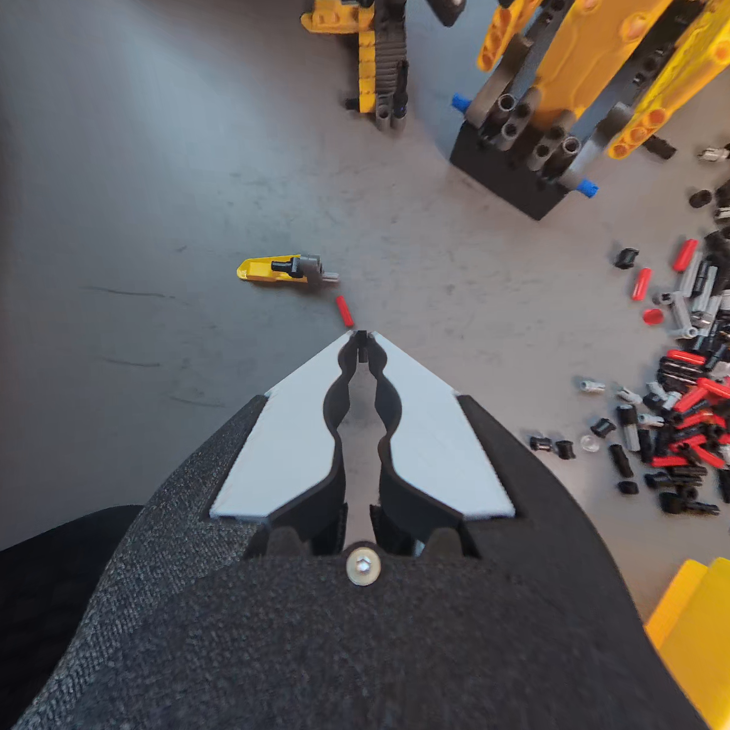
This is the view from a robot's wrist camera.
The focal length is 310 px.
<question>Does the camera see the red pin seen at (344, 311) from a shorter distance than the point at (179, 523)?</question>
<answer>No</answer>
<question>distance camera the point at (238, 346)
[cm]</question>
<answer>Approx. 16.5 cm</answer>
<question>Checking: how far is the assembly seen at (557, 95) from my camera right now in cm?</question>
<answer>Approx. 11.9 cm</answer>
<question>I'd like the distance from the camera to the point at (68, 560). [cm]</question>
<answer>Approx. 14.6 cm</answer>
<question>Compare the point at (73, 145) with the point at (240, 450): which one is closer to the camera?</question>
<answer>The point at (240, 450)</answer>
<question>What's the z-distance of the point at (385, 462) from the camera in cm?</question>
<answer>Approx. 7.4 cm</answer>
